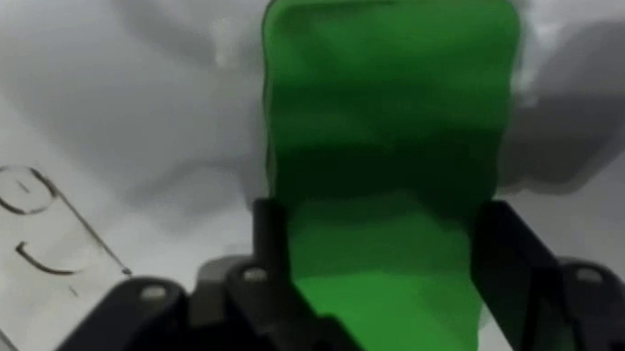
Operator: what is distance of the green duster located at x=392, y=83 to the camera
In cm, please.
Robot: 16 centimeters
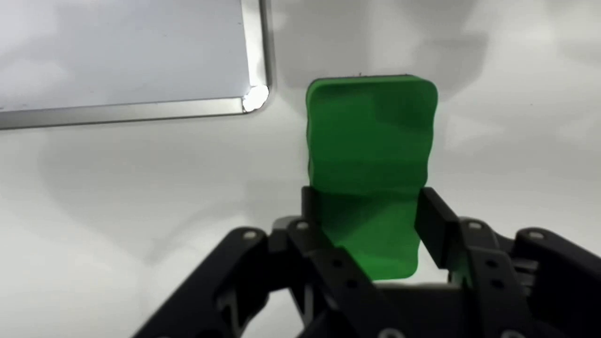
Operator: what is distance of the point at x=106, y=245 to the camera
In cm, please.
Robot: 30 centimeters
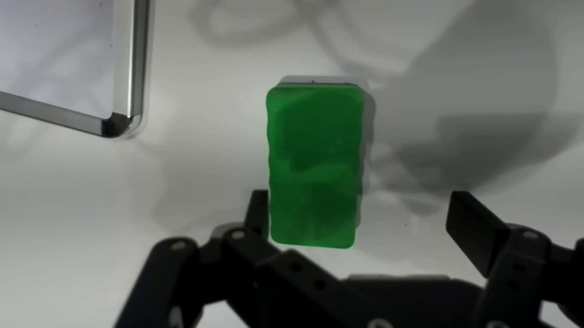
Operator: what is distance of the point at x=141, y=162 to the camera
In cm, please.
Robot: 23 centimeters
